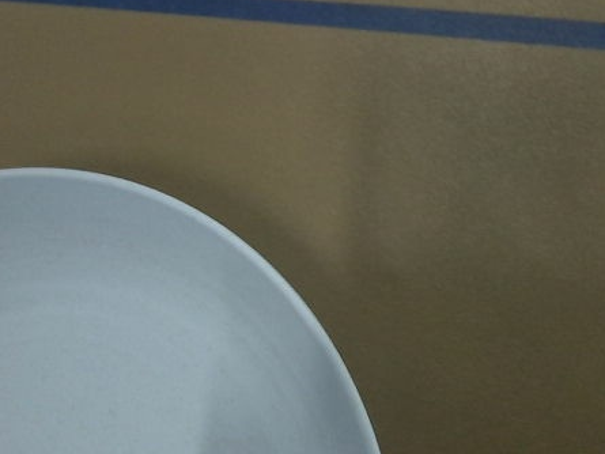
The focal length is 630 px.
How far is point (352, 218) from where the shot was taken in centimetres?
20.7

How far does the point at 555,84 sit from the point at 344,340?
11.0 centimetres

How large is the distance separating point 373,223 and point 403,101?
44 mm

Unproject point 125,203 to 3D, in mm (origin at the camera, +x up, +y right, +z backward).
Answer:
(7, -53, -192)

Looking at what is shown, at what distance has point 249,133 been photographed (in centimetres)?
22.1

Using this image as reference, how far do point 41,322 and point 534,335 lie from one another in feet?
0.512

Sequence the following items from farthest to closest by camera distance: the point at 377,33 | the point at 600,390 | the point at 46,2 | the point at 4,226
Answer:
the point at 46,2 > the point at 377,33 > the point at 4,226 > the point at 600,390

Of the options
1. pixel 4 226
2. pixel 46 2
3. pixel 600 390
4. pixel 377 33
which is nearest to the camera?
pixel 600 390

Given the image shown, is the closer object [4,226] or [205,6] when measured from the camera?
[4,226]

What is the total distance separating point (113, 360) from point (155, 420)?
2.3 centimetres

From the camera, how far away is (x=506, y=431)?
0.598 ft

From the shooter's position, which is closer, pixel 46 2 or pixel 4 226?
pixel 4 226

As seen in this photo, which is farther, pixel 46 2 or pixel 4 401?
pixel 46 2

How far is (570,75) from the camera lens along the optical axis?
0.206 m

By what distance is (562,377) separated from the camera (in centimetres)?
18.3

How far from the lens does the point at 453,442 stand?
0.184 metres

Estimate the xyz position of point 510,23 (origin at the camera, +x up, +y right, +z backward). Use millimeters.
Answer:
(70, 72, -215)

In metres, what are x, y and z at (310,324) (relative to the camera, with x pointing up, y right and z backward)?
(-0.028, 0.002, -0.177)

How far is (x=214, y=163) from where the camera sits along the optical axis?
221 millimetres

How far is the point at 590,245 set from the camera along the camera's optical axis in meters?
0.191

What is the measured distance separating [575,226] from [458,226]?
0.036 meters

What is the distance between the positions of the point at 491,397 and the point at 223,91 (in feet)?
0.450

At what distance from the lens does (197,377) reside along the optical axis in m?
0.196
